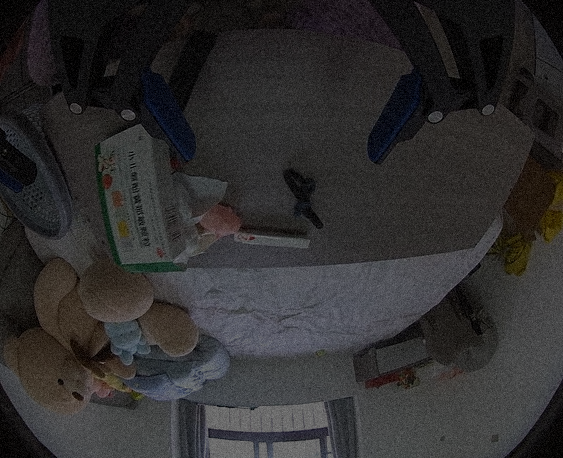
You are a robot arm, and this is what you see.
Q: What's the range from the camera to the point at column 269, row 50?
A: 13 cm
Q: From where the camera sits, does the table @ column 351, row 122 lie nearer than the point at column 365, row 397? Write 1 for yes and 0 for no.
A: 1
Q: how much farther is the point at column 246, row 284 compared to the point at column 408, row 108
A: 49 cm
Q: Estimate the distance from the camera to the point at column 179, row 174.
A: 21 cm
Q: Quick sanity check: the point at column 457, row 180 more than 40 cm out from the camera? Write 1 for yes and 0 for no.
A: 0
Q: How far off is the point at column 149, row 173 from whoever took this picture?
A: 15 cm
